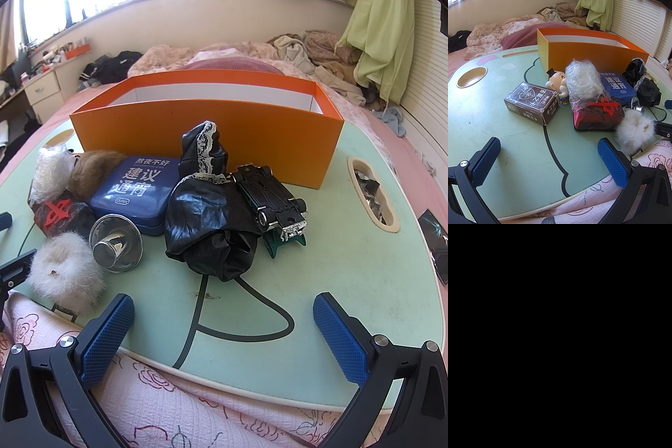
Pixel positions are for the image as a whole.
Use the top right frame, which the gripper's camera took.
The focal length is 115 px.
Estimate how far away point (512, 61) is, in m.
0.239
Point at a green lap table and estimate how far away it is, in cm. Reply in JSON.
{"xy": [474, 121], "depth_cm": 13.0}
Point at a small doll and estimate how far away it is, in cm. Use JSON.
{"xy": [558, 81], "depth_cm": 14.4}
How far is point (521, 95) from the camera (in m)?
0.134
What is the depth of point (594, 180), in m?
0.086
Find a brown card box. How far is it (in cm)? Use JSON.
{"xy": [530, 102], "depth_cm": 12.8}
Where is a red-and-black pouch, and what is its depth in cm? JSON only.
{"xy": [598, 115], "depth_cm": 11.5}
